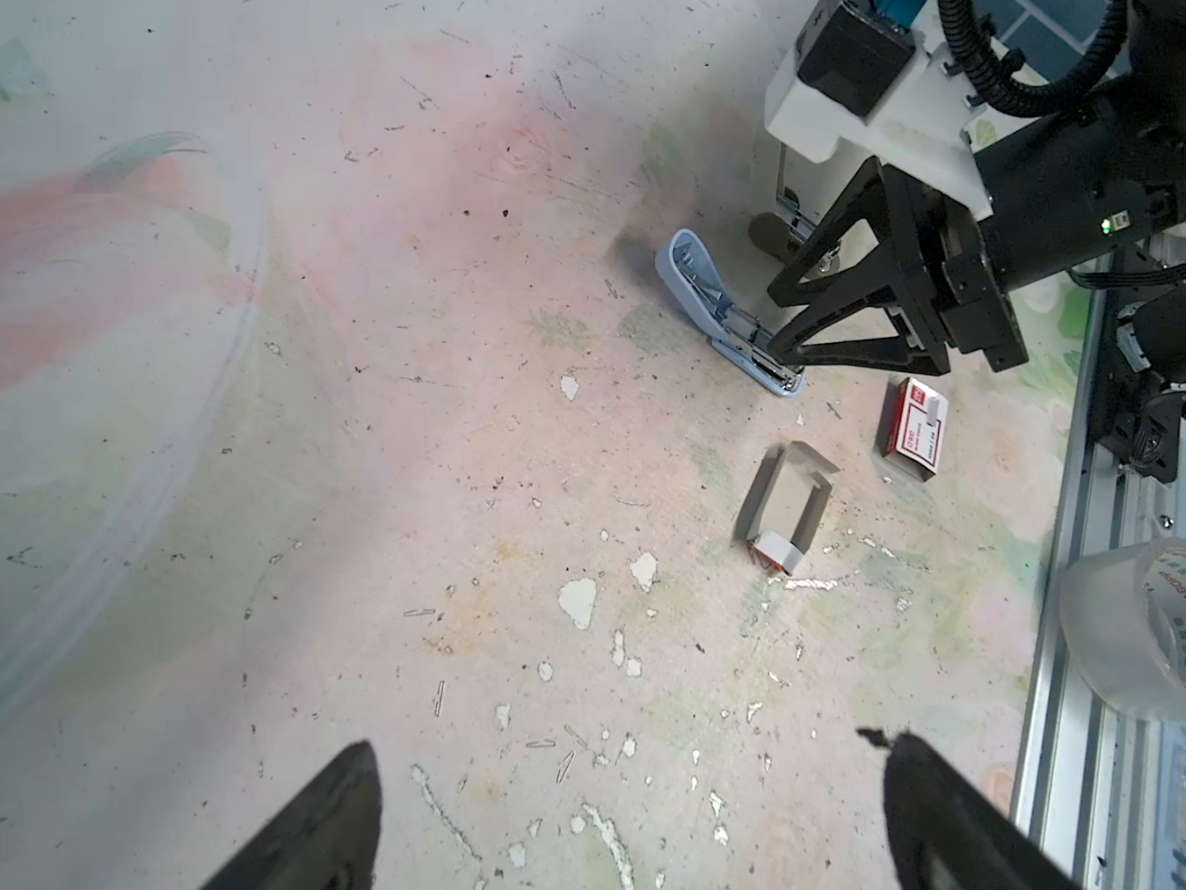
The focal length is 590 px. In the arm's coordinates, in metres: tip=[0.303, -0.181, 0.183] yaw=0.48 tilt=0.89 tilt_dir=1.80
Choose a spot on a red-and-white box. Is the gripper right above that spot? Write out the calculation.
Red-and-white box: at (924, 408)
Where the gripper would land: (501, 714)
Gap right in the picture: about 0.241 m
Gap up in the picture: about 0.153 m
Picture right, in the arm's axes = (cos(yaw), sin(yaw)) = (cos(0.48), sin(0.48)) = (0.887, 0.462)
Picture up, in the arm's axes = (-sin(yaw), cos(yaw)) = (-0.462, 0.887)
Move = gap right * picture right + gap up * picture up = 0.241 * (0.887, 0.462) + 0.153 * (-0.462, 0.887) = (0.143, 0.247) m
Target = tip + move = (0.303, -0.181) + (0.143, 0.247) = (0.446, 0.066) m
Length of the move = sqrt(0.143^2 + 0.247^2) = 0.285 m
Lined up (within 0.02 m)? 0.285 >= 0.02, so no
